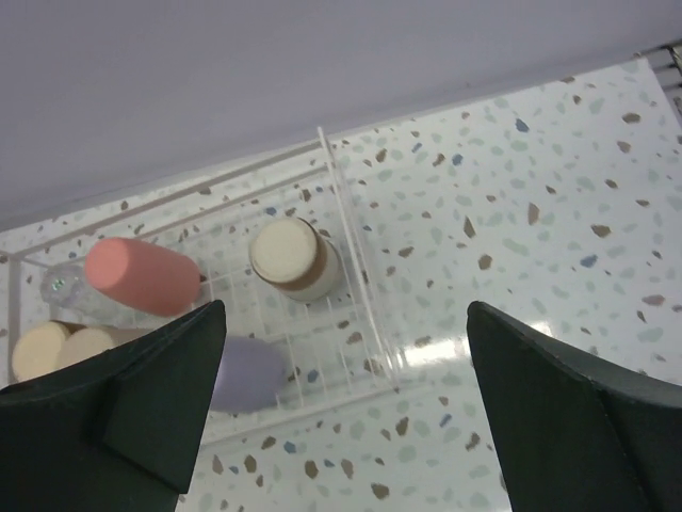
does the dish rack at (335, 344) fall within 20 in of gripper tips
yep
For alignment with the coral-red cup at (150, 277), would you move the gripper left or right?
With respect to the fingers, the coral-red cup at (150, 277) is located on the left.
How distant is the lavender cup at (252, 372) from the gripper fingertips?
The distance separating the lavender cup at (252, 372) from the fingertips is 26.2 cm.
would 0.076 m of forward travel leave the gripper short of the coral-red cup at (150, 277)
yep
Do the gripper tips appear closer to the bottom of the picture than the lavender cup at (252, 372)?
Nope.
